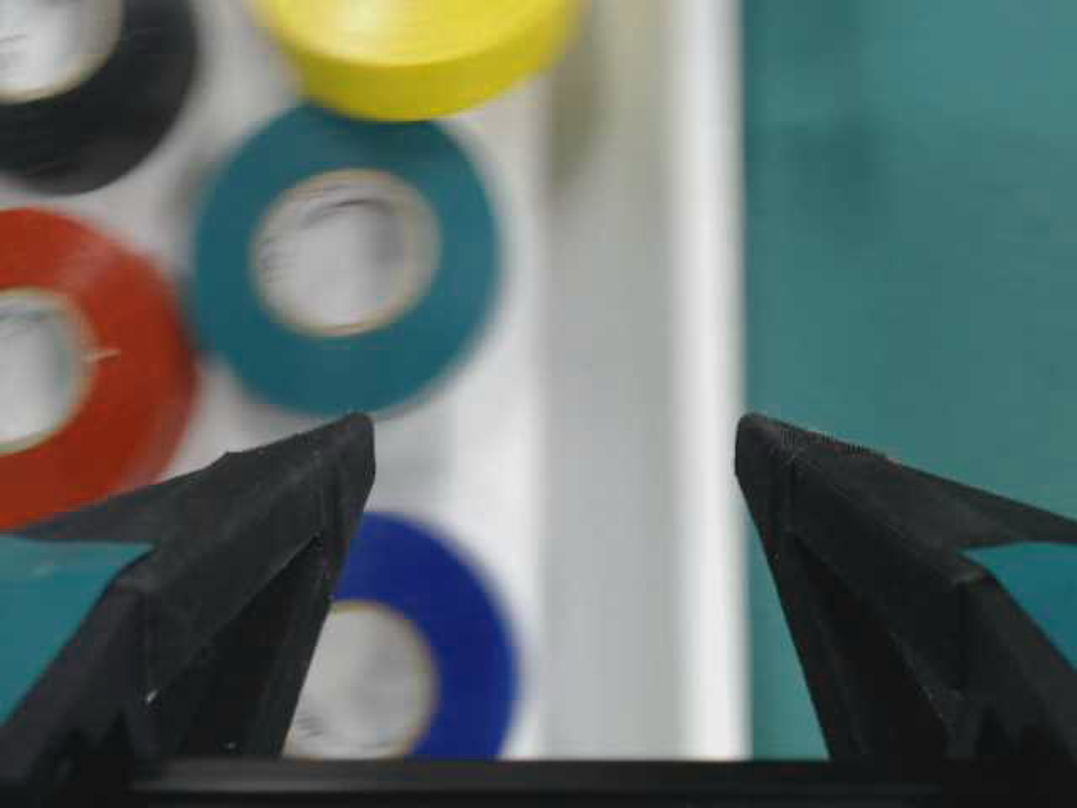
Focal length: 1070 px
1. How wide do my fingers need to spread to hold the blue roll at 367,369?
69 mm
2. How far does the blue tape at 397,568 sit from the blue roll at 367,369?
44 mm
